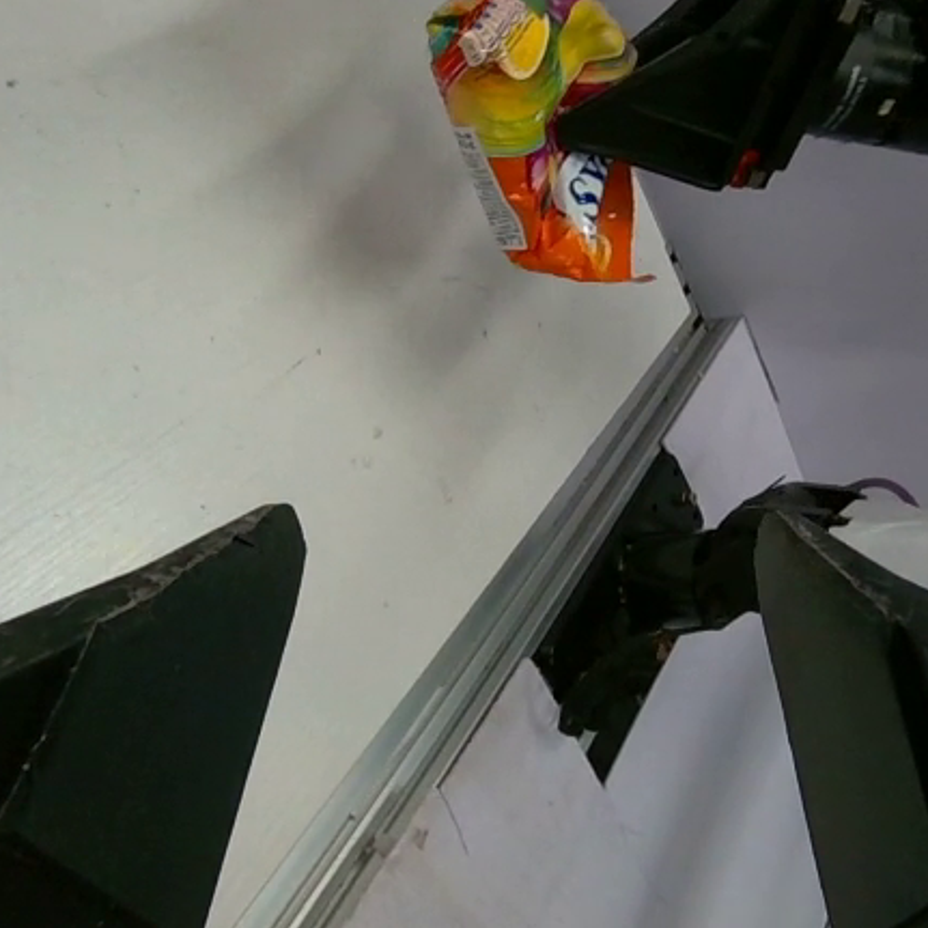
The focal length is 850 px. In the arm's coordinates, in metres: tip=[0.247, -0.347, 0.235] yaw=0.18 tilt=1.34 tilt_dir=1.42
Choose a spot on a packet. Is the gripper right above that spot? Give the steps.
Packet: pixel (524, 46)
Where the gripper would land: (9, 592)
Offset right in the picture ≈ 0.078 m
Offset up in the picture ≈ 0.191 m
Picture right, in the arm's axes = (cos(yaw), sin(yaw)) = (cos(0.18), sin(0.18)) = (0.984, 0.179)
Picture up, in the arm's axes = (-sin(yaw), cos(yaw)) = (-0.179, 0.984)
Move = offset right · picture right + offset up · picture up = 0.078 · (0.984, 0.179) + 0.191 · (-0.179, 0.984) = (0.043, 0.202) m
Goal = tip + move = (0.247, -0.347) + (0.043, 0.202) = (0.290, -0.145) m
Distance to move = √(0.043² + 0.202²) = 0.207 m
Lined up (within 0.02 m)? 0.207 ≥ 0.02, so no
